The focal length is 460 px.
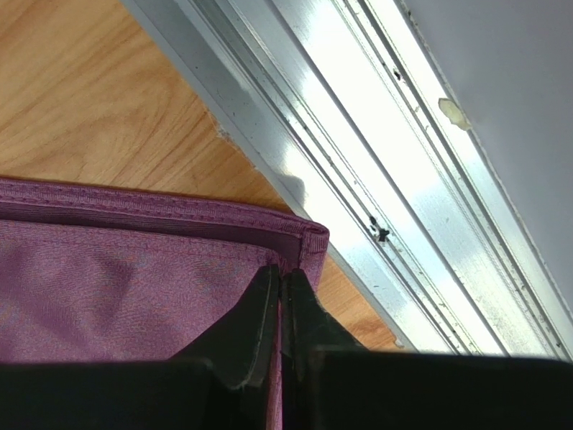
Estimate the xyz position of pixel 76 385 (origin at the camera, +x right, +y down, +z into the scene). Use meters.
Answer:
(-0.015, 0.012, 0.033)

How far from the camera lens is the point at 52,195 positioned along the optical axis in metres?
0.14

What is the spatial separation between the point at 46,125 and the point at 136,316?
6.8cm

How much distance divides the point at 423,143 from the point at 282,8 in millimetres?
80

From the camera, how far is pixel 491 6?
0.15 meters

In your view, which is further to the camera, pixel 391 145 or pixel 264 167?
pixel 391 145

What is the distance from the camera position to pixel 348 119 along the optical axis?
17.6 centimetres

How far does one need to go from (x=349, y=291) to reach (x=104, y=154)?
95 mm

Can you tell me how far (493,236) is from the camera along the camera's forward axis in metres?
0.22

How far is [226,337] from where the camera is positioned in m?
0.09

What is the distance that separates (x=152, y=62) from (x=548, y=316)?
0.23 metres

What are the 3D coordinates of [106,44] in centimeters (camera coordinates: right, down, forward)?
(-4.9, -4.6, 12.5)

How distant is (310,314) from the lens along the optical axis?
10.1cm

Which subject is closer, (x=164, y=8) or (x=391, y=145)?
(x=164, y=8)

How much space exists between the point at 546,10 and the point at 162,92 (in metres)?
0.11

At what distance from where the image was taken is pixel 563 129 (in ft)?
0.51

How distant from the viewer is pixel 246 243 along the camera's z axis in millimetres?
152

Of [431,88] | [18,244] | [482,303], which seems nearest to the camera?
[18,244]

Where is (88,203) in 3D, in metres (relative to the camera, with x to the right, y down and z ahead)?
(-0.061, -0.003, 0.142)

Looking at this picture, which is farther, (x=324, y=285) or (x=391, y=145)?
(x=391, y=145)

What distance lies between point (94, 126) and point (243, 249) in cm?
5.8

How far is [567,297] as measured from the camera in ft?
0.77

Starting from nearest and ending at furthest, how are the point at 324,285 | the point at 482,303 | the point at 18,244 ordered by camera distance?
1. the point at 18,244
2. the point at 324,285
3. the point at 482,303
